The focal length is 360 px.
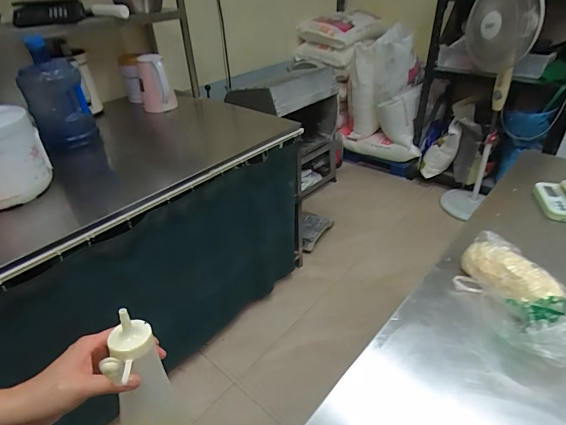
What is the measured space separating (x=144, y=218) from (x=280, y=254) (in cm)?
64.1

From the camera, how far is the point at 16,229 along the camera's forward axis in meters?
1.191

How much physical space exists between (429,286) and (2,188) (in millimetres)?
1166

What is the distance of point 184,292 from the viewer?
104.8 cm

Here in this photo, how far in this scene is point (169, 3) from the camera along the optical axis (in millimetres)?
1936

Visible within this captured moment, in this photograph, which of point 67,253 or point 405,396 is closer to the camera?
point 405,396

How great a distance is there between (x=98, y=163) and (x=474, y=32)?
6.721ft

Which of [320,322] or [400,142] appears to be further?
[400,142]

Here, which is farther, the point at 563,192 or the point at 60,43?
the point at 60,43

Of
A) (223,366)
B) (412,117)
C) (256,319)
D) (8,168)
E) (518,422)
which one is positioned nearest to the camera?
(518,422)

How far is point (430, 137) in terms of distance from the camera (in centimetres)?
262.3

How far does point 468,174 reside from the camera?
242.9 cm

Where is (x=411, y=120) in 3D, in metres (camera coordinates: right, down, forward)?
(0.924, -0.662, 2.595)

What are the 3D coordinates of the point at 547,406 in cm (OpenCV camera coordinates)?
(37.4, 27.3, 50.7)

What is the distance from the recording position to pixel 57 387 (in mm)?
377

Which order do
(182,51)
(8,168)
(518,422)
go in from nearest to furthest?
(518,422), (8,168), (182,51)

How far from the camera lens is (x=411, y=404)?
0.513m

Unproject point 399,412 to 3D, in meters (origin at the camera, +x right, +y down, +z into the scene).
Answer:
(0.163, 0.280, 0.507)

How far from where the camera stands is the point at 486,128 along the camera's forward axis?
2241 millimetres

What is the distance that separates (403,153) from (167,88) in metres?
1.807

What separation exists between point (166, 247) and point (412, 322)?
73.7cm

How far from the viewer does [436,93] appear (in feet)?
7.989

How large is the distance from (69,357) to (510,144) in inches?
97.86
